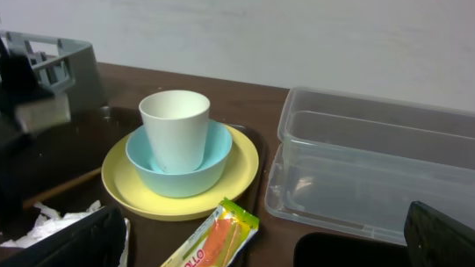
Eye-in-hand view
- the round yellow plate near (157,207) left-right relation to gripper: Left.
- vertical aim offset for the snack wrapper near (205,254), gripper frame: Down: 0.135 metres.
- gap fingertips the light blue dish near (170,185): 0.228 metres.
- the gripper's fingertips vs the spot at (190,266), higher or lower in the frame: Higher.
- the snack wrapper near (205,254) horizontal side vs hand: Left.
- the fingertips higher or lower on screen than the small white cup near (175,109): Lower.
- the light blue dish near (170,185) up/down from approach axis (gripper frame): Down: 0.113 metres.
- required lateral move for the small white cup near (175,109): Left.
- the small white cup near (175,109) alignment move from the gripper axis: Left: 0.103 metres / down: 0.055 metres.
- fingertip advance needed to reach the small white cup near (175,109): 0.248 metres.
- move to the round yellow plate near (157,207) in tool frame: Left: 0.109 metres / down: 0.134 metres / forward: 0.165 metres.
